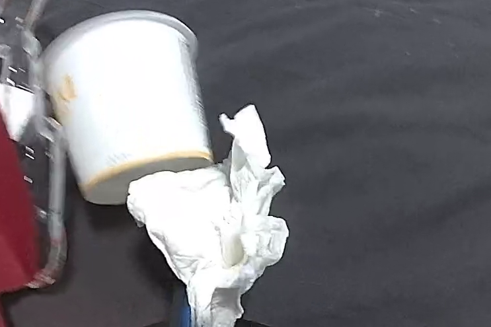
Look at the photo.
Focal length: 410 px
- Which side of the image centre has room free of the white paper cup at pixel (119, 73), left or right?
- right
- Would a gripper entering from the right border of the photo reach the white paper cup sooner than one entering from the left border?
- no
